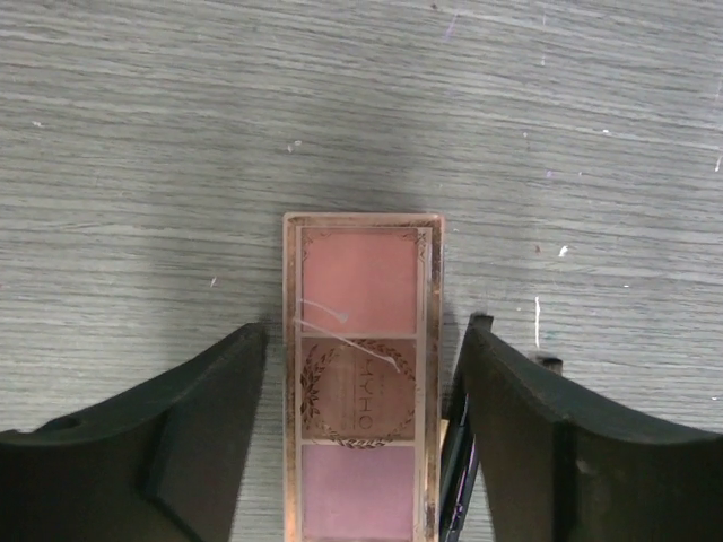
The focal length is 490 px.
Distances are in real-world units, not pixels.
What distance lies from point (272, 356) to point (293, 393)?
1.4 cm

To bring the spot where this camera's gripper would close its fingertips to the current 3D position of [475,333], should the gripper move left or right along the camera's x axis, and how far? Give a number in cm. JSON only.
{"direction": "right", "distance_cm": 3.2}

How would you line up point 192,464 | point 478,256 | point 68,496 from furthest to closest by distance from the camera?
point 478,256, point 192,464, point 68,496

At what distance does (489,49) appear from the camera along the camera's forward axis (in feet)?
0.498

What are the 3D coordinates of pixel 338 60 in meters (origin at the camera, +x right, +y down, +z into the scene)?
(-0.007, -0.063, 0.147)

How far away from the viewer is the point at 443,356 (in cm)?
15.9

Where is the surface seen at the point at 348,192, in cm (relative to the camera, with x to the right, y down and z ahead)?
(-0.4, -2.4, 15.1)

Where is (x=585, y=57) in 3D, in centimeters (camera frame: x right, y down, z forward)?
(7.2, -6.9, 15.5)

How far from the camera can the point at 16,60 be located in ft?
0.452

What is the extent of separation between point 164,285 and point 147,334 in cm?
1.6

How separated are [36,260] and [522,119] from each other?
6.05 inches

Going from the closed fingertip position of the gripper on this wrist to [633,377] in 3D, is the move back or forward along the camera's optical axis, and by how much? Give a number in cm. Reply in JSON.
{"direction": "forward", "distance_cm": 1.9}

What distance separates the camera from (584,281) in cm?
16.3

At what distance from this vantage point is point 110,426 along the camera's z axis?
7.3cm

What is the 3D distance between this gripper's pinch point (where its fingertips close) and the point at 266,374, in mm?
32

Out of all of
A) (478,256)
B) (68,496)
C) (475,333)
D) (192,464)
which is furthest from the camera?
(478,256)

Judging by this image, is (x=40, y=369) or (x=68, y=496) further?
(x=40, y=369)

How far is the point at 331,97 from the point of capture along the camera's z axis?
148 millimetres

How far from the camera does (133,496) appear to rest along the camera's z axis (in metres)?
0.069

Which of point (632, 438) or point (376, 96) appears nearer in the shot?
point (632, 438)

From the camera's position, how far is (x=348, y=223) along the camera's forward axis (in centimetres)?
14.8

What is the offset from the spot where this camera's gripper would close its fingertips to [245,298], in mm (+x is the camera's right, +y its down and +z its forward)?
(-35, -11, 2)

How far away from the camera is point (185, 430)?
0.088 metres

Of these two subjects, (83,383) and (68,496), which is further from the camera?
(83,383)

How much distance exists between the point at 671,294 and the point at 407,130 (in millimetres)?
108

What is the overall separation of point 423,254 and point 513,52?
0.070 metres

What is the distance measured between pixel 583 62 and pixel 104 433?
165 millimetres
